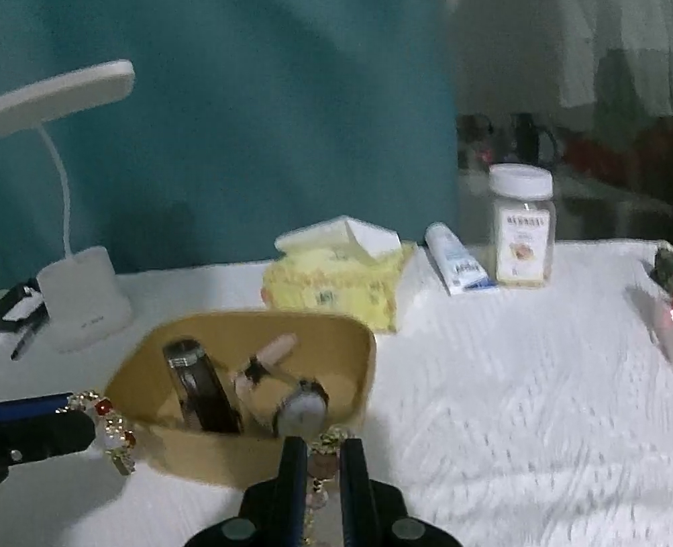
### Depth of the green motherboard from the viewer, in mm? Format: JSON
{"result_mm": null}

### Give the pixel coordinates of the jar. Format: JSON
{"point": [522, 227]}

